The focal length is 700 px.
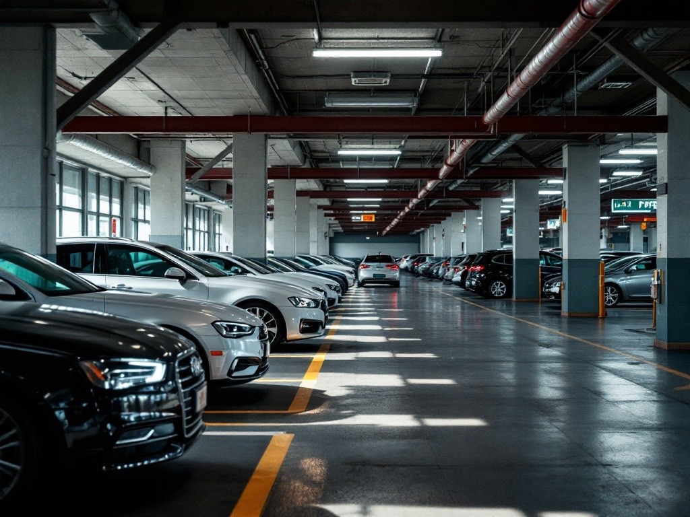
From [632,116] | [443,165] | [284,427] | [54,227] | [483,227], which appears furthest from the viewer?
[483,227]

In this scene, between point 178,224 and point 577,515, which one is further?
point 178,224

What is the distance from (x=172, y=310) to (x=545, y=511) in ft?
12.0

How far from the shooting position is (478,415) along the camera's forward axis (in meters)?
6.23

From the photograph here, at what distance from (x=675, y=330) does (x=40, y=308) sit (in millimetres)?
9723

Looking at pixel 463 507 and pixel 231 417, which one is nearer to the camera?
pixel 463 507

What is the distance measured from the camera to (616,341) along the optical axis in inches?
472

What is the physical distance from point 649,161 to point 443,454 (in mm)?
23940

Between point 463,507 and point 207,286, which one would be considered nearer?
point 463,507

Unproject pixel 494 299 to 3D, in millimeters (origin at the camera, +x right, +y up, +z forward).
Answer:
(5161, -1433, 24172)

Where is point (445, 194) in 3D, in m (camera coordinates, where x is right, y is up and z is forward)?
(4.81, 3.08, 33.41)

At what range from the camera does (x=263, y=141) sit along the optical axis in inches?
723

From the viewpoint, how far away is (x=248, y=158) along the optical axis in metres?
18.2

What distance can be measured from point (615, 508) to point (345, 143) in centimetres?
1908

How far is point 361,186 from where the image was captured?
37844mm

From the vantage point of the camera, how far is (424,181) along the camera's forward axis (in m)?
32.9

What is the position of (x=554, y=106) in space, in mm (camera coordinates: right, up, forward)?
(4651, 3393, 15539)

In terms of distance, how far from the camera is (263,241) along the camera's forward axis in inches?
724

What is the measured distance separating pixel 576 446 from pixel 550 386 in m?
2.56

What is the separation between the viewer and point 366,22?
8.84 m

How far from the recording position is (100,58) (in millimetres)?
12930

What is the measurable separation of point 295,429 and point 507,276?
19.7 metres

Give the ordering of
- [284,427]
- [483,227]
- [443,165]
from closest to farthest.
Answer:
[284,427] < [443,165] < [483,227]
